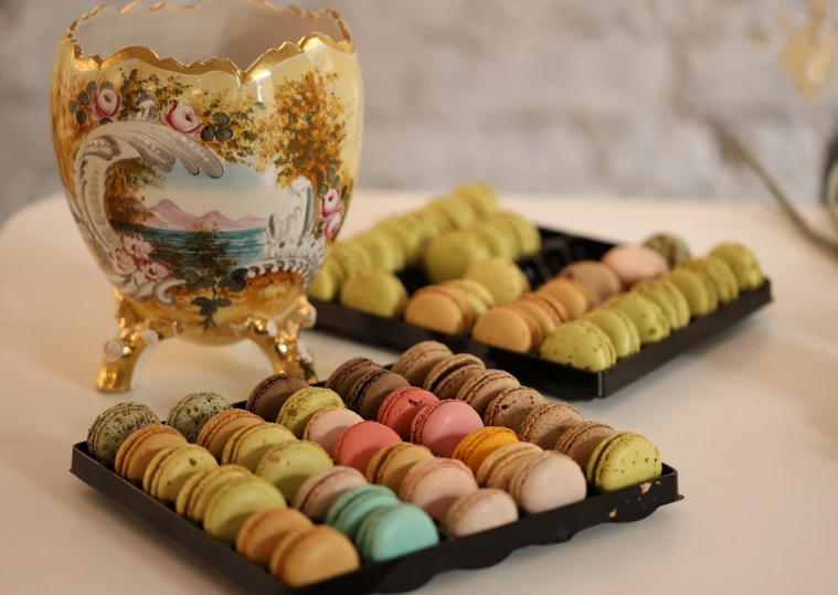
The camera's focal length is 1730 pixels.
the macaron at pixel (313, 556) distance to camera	0.879 meters
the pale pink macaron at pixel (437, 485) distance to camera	0.947 meters
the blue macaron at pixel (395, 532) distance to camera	0.901 meters
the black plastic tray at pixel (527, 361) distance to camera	1.207 meters
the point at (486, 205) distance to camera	1.582 meters
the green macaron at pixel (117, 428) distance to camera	1.035 meters
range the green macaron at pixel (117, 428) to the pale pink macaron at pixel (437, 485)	0.211 meters
